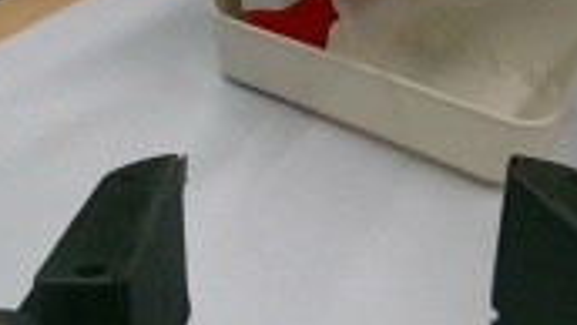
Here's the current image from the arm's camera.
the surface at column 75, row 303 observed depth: 0.077 m
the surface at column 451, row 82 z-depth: 0.511 m
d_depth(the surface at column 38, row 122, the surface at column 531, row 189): 0.341 m
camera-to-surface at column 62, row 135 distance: 0.435 m
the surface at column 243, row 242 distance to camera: 0.376 m
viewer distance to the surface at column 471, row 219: 0.404 m
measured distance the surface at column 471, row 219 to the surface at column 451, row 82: 0.138 m
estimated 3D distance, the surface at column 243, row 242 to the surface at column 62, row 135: 0.137 m
